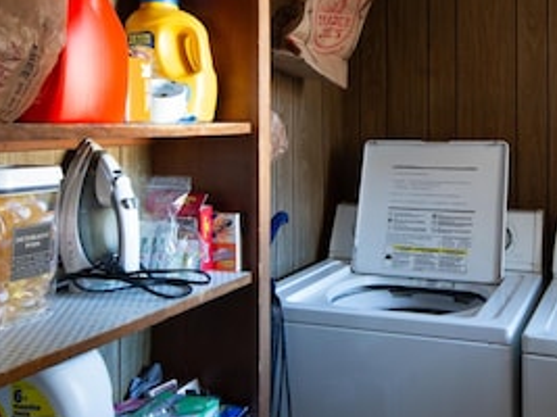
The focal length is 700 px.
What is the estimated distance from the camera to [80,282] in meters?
1.38

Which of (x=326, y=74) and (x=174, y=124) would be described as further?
(x=326, y=74)

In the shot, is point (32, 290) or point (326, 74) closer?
point (32, 290)

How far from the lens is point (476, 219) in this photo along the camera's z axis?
207 centimetres

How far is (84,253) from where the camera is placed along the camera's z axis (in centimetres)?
140

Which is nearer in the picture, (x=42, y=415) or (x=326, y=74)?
(x=42, y=415)

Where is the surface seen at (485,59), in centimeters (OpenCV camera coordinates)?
(70, -51, 231)

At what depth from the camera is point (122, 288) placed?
4.50 feet

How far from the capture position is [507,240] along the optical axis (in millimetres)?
2150

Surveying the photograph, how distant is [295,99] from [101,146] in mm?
932

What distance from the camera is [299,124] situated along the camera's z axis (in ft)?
7.60

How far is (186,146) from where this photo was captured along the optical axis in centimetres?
161

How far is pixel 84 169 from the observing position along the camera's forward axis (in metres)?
1.37

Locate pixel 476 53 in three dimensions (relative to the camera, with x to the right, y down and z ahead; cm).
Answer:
(67, -53, 233)

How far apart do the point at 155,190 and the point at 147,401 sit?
441 mm

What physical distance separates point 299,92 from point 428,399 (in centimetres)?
111

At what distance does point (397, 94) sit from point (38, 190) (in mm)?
1541

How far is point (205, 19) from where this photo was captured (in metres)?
1.55

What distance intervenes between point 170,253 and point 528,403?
0.84 metres

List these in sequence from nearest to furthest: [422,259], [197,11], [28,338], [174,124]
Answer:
[28,338] → [174,124] → [197,11] → [422,259]

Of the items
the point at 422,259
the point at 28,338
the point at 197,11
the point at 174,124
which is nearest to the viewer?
the point at 28,338

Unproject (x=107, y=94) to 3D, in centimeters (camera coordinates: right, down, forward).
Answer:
(-26, -18, 121)

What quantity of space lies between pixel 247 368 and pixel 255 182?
15.9 inches
